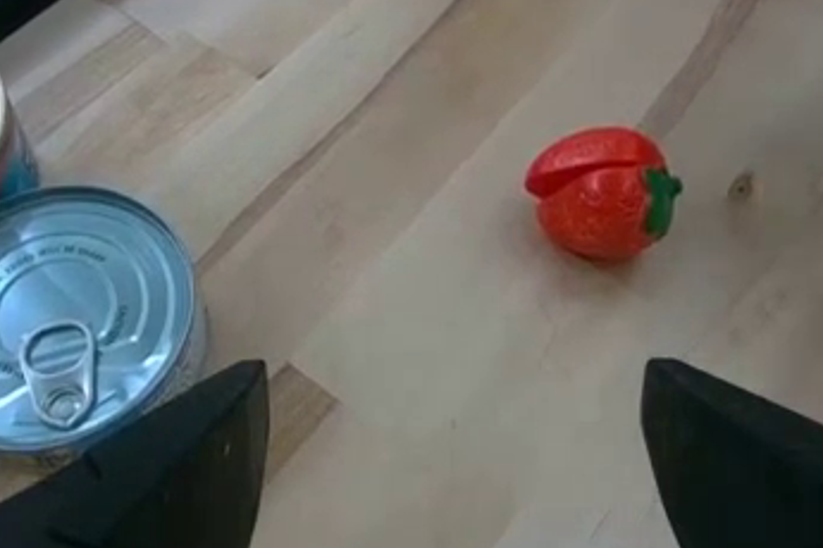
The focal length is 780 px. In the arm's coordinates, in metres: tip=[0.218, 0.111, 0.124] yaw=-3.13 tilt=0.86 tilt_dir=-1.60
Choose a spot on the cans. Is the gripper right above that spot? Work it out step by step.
Cans: at (51, 332)
Going straight down, the gripper lands at: (408, 543)
Offset right in the image ≈ -0.105 m
Offset up in the image ≈ 0.053 m
Image right, in the arm's axes = (cos(yaw), sin(yaw)) = (cos(-3.13), sin(-3.13)) = (-1.000, -0.012)
Image up, in the arm's axes = (-sin(yaw), cos(yaw)) = (0.012, -1.000)
Move = offset right · image right + offset up · image up = -0.105 · (-1.000, -0.012) + 0.053 · (0.012, -1.000) = (0.106, -0.052) m
Goal = tip + move = (0.218, 0.111) + (0.106, -0.052) = (0.324, 0.059) m
Distance to move = √(0.106² + (-0.052)²) = 0.118 m
Lined up (within 0.02 m)? 0.118 ≥ 0.02, so no
